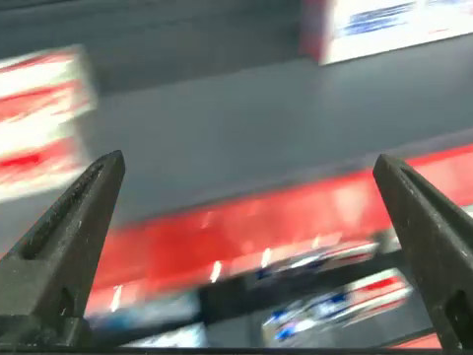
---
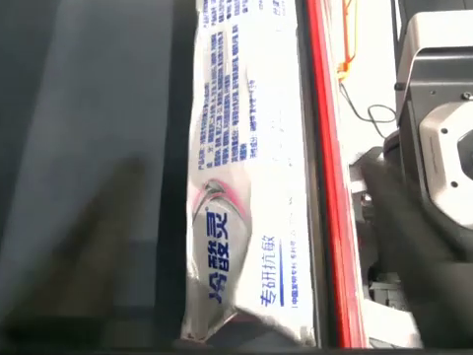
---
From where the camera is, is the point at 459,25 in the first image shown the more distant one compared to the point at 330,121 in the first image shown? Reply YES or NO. YES
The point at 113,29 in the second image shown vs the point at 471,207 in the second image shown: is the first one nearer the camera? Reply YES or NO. YES
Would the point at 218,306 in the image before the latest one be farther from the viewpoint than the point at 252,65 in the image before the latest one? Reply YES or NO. YES
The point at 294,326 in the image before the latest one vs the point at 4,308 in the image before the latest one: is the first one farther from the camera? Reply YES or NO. YES
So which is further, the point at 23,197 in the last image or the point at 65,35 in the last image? It's the point at 65,35 in the last image.
